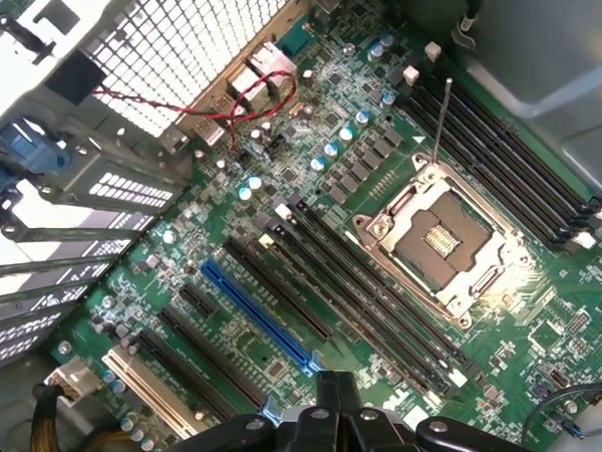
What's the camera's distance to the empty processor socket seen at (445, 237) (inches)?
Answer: 10.1 inches
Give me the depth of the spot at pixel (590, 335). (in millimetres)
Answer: 253 millimetres
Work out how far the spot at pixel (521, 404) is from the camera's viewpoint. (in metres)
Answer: 0.252 metres
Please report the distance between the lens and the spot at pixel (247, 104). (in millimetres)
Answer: 241 millimetres
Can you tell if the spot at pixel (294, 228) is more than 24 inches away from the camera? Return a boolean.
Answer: false
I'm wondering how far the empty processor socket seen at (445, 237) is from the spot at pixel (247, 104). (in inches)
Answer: 6.0 inches
